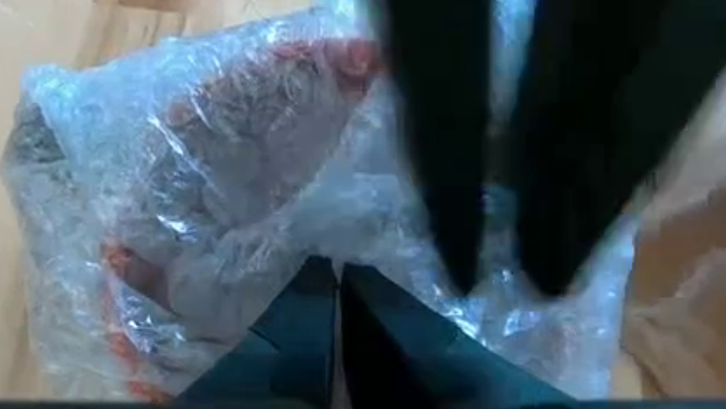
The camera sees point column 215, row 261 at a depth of 4.4 inches.
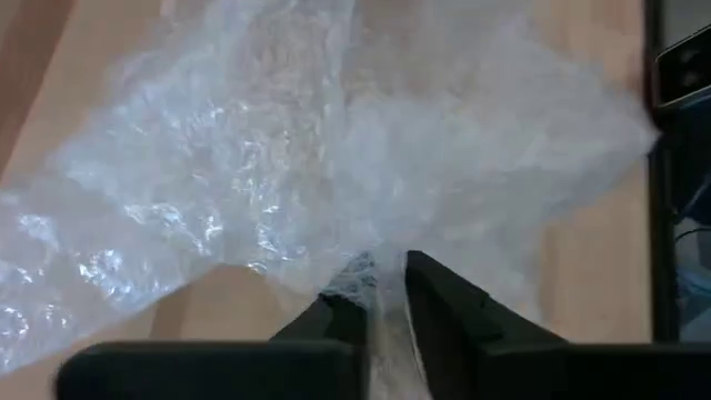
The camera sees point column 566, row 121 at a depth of 10.0 inches.
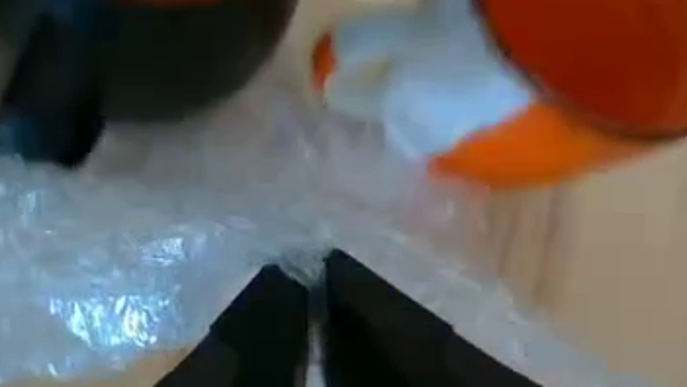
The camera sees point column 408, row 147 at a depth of 10.5 inches.
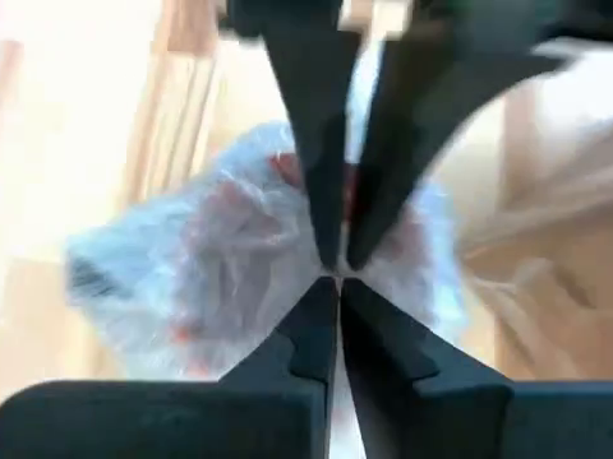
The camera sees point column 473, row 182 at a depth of 9.5 inches.
